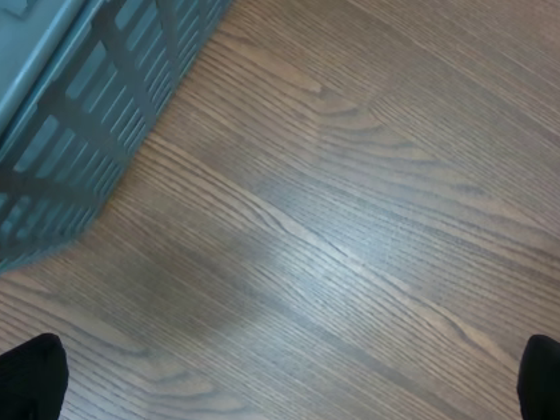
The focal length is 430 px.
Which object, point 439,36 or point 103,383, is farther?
point 439,36

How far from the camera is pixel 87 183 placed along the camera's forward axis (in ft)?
0.881

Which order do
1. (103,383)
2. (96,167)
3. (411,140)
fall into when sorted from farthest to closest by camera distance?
(411,140)
(103,383)
(96,167)

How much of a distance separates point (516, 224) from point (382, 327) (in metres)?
0.168

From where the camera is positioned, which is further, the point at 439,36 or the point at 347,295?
the point at 439,36

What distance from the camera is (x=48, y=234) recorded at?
25.6 centimetres

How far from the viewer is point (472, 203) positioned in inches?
16.34

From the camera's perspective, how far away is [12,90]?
13.1cm

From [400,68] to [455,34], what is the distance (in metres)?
0.070

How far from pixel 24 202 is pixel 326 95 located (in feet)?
0.935

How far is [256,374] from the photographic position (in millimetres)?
382

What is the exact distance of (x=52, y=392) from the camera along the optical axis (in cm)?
8.7

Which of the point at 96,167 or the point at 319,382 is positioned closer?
the point at 96,167

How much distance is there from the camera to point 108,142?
0.852ft

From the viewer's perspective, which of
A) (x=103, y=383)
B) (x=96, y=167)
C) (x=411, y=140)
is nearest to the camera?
(x=96, y=167)

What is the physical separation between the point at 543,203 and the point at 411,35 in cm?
21.1

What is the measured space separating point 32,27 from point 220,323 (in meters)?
0.295

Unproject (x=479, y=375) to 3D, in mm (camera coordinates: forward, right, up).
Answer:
(403, 187, -155)

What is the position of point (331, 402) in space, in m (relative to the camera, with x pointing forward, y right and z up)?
(0.386, 0.046, -0.172)

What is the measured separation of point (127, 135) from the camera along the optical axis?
29.1 centimetres

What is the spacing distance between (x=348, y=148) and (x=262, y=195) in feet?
0.304

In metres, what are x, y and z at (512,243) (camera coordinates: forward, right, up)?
(0.416, 0.226, -0.032)

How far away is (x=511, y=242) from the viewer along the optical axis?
0.416 m
